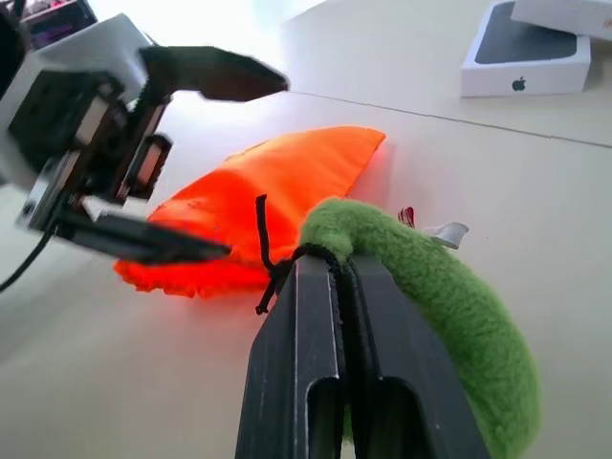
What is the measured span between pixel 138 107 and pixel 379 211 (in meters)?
0.139

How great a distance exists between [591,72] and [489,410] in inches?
12.61

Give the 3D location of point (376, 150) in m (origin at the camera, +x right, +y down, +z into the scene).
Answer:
(0.060, -0.063, 0.314)

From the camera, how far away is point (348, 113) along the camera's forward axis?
376 mm

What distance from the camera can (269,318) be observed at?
0.068 metres

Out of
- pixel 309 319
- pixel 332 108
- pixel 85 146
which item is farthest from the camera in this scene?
pixel 332 108

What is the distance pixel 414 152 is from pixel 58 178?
0.239 m

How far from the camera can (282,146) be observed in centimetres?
28.2

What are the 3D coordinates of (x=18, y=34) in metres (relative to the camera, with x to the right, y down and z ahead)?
(-0.122, -0.082, 0.159)

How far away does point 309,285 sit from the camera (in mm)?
75

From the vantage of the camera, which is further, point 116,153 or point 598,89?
point 598,89

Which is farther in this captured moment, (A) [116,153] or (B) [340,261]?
(A) [116,153]

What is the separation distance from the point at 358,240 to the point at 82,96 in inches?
5.29

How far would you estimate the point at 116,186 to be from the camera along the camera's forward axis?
0.177 m

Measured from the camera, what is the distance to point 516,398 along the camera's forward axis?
0.086 meters

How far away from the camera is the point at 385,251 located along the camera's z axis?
98 millimetres

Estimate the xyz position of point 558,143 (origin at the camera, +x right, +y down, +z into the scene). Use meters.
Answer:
(0.172, -0.056, 0.254)

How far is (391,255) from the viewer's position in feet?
0.321

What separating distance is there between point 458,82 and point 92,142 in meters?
0.319

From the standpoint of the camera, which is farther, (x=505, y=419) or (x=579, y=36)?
(x=579, y=36)

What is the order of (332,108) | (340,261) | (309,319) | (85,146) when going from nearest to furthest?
1. (309,319)
2. (340,261)
3. (85,146)
4. (332,108)

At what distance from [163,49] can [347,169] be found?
14.4 cm

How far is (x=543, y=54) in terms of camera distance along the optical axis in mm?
304
